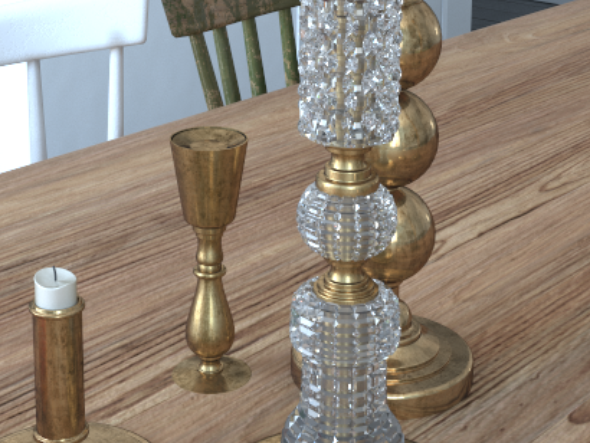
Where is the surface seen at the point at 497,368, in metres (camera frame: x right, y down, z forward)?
(0.11, 0.08, 0.74)

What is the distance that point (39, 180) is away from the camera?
99 cm

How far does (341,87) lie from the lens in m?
0.49

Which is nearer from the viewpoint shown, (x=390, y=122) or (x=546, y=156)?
(x=390, y=122)

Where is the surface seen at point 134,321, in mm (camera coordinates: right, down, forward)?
(-97, 59, 780)

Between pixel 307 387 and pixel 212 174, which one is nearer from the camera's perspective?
pixel 307 387

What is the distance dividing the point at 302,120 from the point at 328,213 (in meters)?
0.04

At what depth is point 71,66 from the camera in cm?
250

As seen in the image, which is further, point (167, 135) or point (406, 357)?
point (167, 135)

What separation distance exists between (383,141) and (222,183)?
0.58 feet

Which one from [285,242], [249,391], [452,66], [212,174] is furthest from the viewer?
[452,66]

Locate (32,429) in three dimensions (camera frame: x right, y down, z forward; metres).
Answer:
(-0.13, 0.10, 0.66)

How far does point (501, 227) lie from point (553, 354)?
0.19m

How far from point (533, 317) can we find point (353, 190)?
1.03ft

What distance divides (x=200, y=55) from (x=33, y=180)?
0.95ft

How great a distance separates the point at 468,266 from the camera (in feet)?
2.84

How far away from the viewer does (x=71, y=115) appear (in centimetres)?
253

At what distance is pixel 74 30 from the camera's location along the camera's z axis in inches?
44.3

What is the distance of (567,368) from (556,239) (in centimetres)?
19

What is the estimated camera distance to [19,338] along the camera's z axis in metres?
0.76

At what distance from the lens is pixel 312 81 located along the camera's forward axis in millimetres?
500

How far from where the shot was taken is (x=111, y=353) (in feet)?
2.44

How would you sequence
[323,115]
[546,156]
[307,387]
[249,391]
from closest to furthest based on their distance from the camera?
[323,115], [307,387], [249,391], [546,156]
